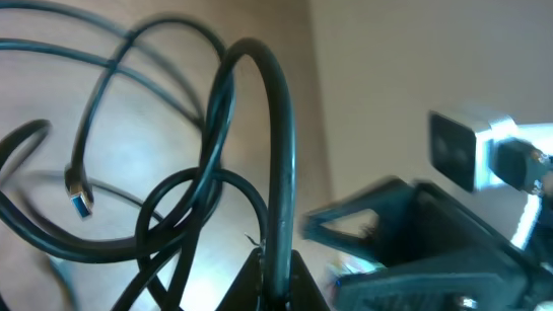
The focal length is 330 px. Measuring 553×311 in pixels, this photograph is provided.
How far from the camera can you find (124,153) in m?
0.360

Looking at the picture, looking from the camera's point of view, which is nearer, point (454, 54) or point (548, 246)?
point (548, 246)

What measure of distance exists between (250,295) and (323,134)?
33.19 inches

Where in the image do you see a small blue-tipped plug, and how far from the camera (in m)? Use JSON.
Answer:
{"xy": [80, 203], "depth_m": 0.312}

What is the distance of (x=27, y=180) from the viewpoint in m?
0.279

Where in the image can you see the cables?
[285,167]

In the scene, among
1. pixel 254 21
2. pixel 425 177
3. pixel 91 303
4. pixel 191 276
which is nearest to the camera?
pixel 91 303

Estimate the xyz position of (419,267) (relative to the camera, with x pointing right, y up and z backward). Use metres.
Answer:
(0.071, -0.056, -0.163)

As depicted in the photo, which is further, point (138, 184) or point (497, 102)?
point (497, 102)

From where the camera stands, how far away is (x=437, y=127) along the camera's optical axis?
7.34 inches

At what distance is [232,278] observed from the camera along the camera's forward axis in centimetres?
52.2

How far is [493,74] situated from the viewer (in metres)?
0.726

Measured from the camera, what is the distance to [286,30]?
72.2 centimetres

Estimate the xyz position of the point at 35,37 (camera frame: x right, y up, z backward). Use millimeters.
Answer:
(-214, 104, -286)

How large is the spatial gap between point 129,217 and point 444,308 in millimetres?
317

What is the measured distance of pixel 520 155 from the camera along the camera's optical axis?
153 millimetres

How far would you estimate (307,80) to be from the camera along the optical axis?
815 millimetres

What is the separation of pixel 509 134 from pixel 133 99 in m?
0.354

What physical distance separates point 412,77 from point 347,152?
255mm
